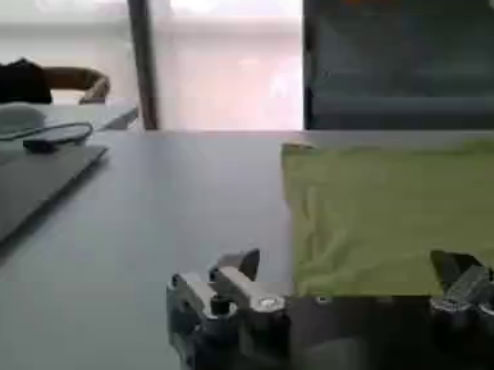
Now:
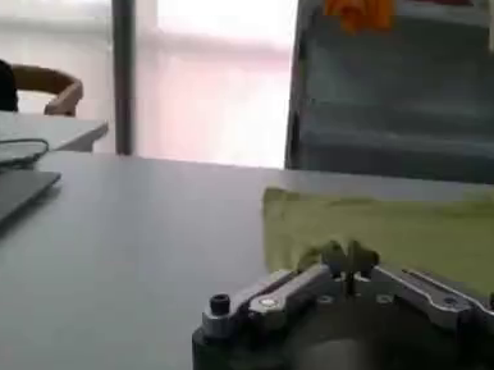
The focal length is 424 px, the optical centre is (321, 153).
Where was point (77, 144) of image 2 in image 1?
[114, 125]
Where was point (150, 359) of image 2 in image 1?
[201, 263]
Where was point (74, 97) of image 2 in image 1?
[103, 91]
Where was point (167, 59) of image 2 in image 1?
[184, 48]
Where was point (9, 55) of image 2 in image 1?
[40, 58]
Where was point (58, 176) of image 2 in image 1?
[104, 149]
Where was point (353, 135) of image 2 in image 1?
[365, 101]
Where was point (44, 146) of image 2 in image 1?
[88, 127]
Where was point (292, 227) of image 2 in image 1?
[308, 173]
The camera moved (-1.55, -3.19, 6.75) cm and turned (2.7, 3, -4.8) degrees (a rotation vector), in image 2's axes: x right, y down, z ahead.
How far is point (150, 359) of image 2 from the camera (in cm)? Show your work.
Same point in image 1: (201, 263)
Lens distortion: small
Corrected for the turn = (201, 263) rotated by (-2.7, -3, 4.8) degrees = (165, 275)
Disparity in y = 275 - 359 = -84 px
Pixels from centre = 275 - 153 = 122 px
Depth = (focal length * move down - pixels from centre * move ahead) / disparity = (424 * (-3.19) - 122 * 6.75) / (-84) = (-1352.56 - 823.5) / (-84) = -2176.06 / (-84) = 25.9 cm
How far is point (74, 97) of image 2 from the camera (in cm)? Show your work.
Same point in image 1: (103, 91)
Lens distortion: small
Corrected for the turn = (103, 91) rotated by (-2.7, -3, 4.8) degrees = (81, 90)
Disparity in x = 81 - 74 = 7 px, too small to triangulate
Estimated depth ~ 136.0 cm
